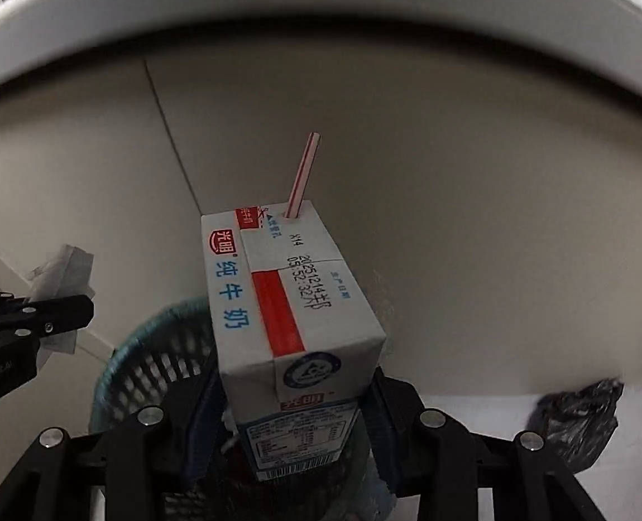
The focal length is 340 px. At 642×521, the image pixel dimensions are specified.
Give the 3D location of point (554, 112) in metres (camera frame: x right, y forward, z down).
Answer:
(0.117, 0.130, -0.073)

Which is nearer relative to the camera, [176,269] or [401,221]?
[401,221]

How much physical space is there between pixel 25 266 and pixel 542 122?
2.061 ft

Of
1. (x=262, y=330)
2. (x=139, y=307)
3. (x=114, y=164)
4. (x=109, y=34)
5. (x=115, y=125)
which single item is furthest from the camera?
(x=139, y=307)

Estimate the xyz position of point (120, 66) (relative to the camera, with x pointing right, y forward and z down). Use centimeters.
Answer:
(-10.5, 14.1, -10.6)

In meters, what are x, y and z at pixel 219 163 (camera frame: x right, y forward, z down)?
(-0.063, 0.202, -0.061)

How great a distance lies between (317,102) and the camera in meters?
0.157

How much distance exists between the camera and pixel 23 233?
0.302m

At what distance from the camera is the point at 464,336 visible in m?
0.386

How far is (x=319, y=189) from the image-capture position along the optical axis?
20.7 centimetres

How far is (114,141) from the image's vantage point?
0.618 ft

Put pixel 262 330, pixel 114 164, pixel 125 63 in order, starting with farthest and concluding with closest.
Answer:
1. pixel 114 164
2. pixel 125 63
3. pixel 262 330

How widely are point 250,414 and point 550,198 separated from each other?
0.672 ft

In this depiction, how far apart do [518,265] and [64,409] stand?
0.831 meters

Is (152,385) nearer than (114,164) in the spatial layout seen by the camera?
No

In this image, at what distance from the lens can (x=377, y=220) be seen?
227 mm

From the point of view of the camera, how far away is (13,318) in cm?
10.4

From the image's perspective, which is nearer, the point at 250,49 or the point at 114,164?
the point at 250,49

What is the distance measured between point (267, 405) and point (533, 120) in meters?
0.171

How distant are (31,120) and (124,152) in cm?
8.3

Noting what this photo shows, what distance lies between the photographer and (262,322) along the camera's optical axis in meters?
0.081

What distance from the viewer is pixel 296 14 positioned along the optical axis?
107 mm

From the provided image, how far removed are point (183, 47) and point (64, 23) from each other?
0.063 meters
